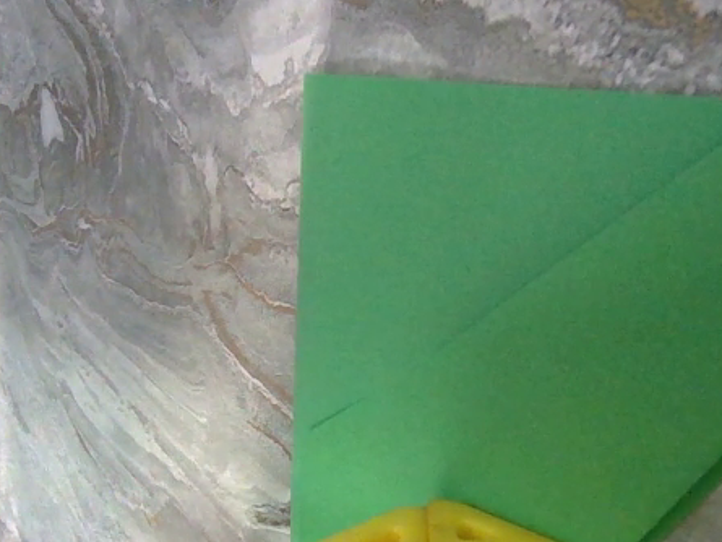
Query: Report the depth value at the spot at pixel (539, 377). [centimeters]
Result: About 7.3 centimeters.
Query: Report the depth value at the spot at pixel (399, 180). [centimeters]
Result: About 8.7 centimeters.
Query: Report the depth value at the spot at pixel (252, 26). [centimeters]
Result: About 11.4 centimeters.
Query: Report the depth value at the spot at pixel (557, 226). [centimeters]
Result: About 6.9 centimeters.
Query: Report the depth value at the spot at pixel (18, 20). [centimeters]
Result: About 22.0 centimeters.
